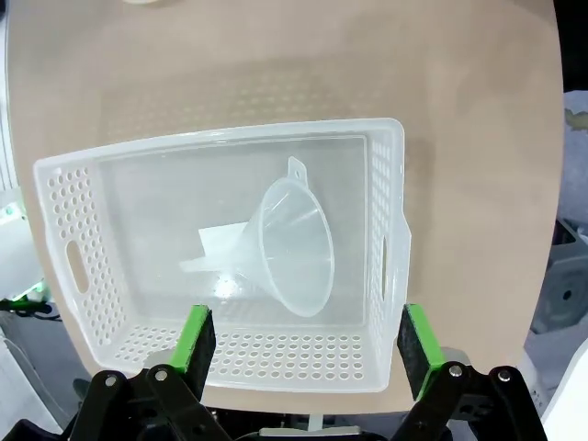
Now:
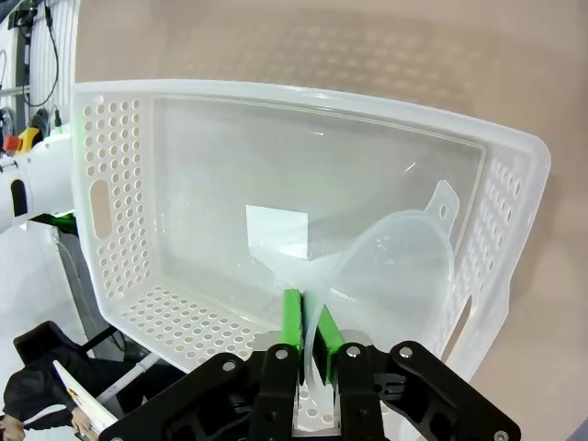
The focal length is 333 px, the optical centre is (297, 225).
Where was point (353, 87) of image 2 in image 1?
[260, 119]
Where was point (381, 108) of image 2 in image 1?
[287, 129]
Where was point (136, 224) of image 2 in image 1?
[106, 274]
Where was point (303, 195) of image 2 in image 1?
[241, 209]
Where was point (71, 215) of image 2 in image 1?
[26, 296]
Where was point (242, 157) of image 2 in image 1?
[185, 193]
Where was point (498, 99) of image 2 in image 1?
[366, 99]
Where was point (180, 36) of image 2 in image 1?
[112, 106]
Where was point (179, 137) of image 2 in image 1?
[128, 190]
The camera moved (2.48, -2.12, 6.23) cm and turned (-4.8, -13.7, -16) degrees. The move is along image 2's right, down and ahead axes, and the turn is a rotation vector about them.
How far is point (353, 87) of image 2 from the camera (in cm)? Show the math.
In image 1: (260, 119)
Lens distortion: too large to triangulate
Estimated depth ≈ 18.9 cm
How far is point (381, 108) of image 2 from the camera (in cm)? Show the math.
In image 1: (287, 129)
Lens distortion: too large to triangulate
Estimated depth ≈ 11.8 cm
